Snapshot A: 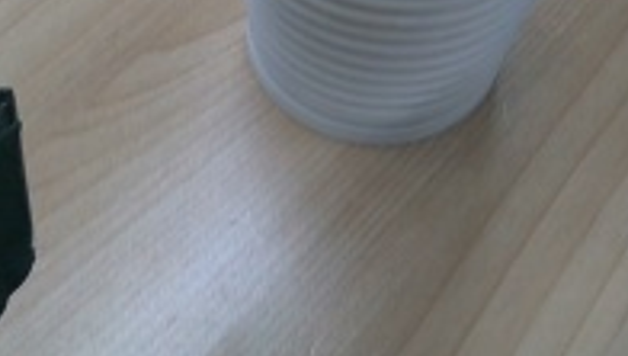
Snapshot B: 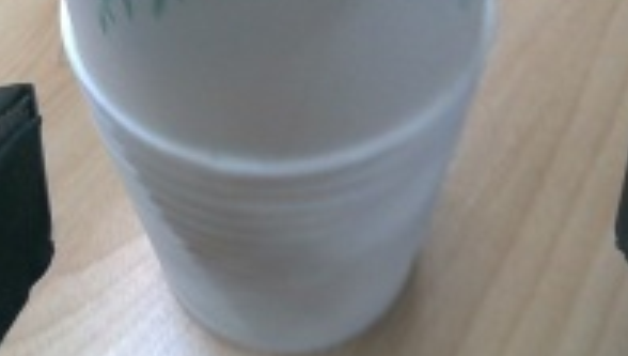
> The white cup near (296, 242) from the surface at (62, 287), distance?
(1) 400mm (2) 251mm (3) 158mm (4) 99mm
4
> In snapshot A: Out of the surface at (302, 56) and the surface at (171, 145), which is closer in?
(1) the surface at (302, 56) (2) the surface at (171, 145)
1
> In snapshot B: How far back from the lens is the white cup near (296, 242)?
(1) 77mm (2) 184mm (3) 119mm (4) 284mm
3
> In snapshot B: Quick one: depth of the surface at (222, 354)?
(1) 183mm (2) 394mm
1
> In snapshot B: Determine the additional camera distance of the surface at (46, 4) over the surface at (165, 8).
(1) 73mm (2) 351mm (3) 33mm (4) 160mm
4
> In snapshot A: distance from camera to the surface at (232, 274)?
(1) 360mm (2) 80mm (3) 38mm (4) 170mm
4
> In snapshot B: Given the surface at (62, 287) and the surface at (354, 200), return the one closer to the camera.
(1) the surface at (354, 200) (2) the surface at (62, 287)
1
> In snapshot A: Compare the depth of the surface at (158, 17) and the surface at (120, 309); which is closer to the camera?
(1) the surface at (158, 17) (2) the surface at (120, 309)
2
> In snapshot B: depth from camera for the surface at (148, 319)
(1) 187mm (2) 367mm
1
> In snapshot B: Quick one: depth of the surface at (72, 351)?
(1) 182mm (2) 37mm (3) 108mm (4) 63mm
1
